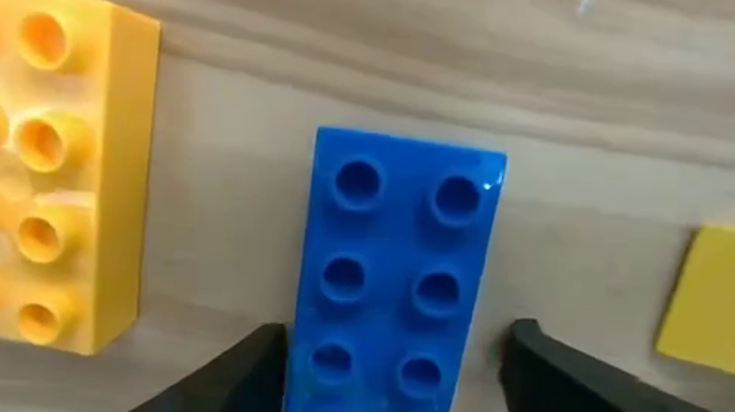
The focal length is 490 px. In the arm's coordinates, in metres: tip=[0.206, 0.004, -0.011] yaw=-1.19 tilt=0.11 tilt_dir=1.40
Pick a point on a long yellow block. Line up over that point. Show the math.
Long yellow block: at (27, 169)
Where the gripper would land: (398, 342)
Offset right in the picture ≈ -0.065 m
Offset up in the picture ≈ 0.040 m
Picture right, in the arm's axes = (cos(yaw), sin(yaw)) = (cos(-1.19), sin(-1.19)) = (0.372, -0.928)
Picture up, in the arm's axes = (-sin(yaw), cos(yaw)) = (0.928, 0.372)
Move = offset right * picture right + offset up * picture up = -0.065 * (0.372, -0.928) + 0.040 * (0.928, 0.372) = (0.013, 0.075) m
New position = tip + move = (0.206, 0.004) + (0.013, 0.075) = (0.219, 0.079) m
Distance to move = sqrt(0.013^2 + 0.075^2) = 0.076 m
Lined up before the move (within 0.02 m)? 0.076 >= 0.02, so no
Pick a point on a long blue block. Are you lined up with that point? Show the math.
Long blue block: at (390, 297)
Where the gripper would land: (398, 342)
Offset right in the picture ≈ -0.001 m
Offset up in the picture ≈ 0.018 m
Picture right, in the arm's axes = (cos(yaw), sin(yaw)) = (cos(-1.19), sin(-1.19)) = (0.372, -0.928)
Picture up, in the arm's axes = (-sin(yaw), cos(yaw)) = (0.928, 0.372)
Move = offset right * picture right + offset up * picture up = -0.001 * (0.372, -0.928) + 0.018 * (0.928, 0.372) = (0.016, 0.008) m
New position = tip + move = (0.206, 0.004) + (0.016, 0.008) = (0.222, 0.012) m
Distance to move = sqrt(0.016^2 + 0.008^2) = 0.018 m
Lined up (within 0.02 m)? 0.018 < 0.02, so yes
